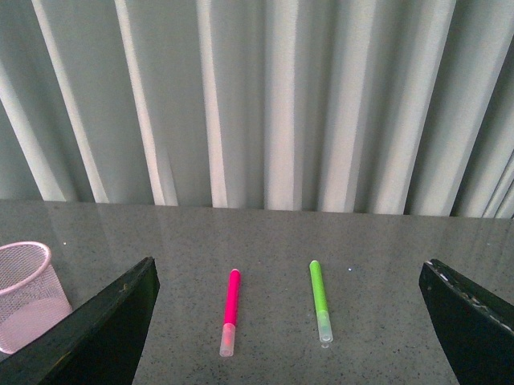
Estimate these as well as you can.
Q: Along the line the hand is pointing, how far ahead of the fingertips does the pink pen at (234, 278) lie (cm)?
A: Approx. 25.8cm.
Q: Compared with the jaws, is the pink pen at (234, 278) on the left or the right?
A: Pretty sure it's left.
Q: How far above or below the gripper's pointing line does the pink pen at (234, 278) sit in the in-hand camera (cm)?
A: Jog 25.9cm down.
